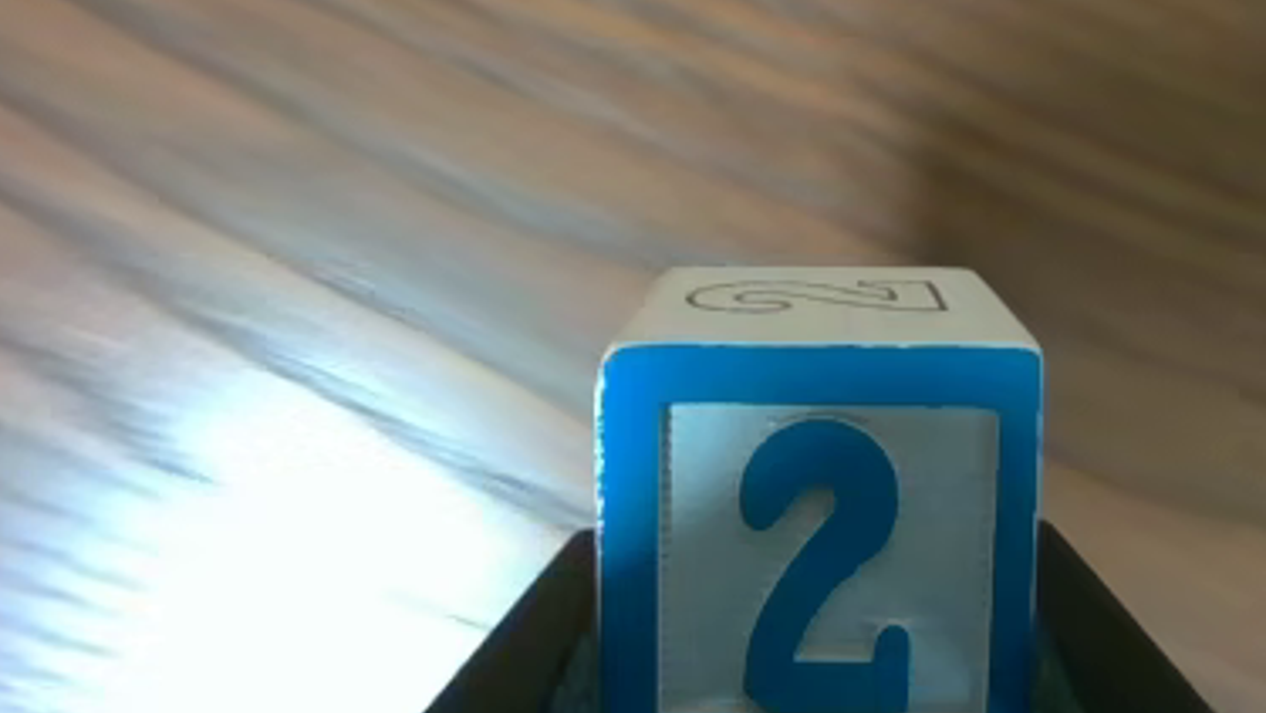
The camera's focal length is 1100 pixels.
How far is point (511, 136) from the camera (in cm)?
15.0
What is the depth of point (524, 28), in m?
0.150
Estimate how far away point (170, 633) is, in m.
0.153
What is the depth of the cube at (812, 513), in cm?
7.8
